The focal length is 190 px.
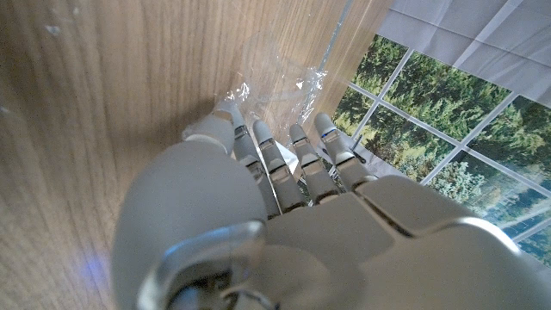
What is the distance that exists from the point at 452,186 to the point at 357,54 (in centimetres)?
36.4

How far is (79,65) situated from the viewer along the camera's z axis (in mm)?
82

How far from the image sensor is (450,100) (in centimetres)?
41.7

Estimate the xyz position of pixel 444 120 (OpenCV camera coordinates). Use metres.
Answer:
(0.393, -0.080, 0.433)

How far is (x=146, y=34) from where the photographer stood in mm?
95

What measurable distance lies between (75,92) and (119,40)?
29 millimetres

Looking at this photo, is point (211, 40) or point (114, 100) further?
point (211, 40)

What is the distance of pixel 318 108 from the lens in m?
0.401

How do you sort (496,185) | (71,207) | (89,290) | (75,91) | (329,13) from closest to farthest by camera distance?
(75,91) < (71,207) < (89,290) < (329,13) < (496,185)

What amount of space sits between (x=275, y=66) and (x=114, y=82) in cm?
14.1

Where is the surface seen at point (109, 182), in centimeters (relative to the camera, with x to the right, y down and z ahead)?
(-10.2, 1.4, 12.2)

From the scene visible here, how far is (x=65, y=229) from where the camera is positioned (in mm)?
115

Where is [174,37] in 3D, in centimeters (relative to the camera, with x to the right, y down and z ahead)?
(-5.4, -6.2, 10.6)

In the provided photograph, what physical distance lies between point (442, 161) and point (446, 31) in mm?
257

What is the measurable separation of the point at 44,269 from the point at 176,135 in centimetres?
10.7

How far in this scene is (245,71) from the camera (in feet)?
0.545

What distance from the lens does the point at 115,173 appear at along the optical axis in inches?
4.77

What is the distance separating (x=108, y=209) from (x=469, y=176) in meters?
0.636

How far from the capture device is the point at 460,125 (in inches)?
16.53

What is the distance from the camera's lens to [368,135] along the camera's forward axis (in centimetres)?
53.1

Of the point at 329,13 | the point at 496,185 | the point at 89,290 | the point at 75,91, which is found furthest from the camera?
the point at 496,185

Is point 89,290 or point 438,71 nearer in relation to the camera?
point 89,290

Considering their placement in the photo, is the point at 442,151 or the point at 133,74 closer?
the point at 133,74
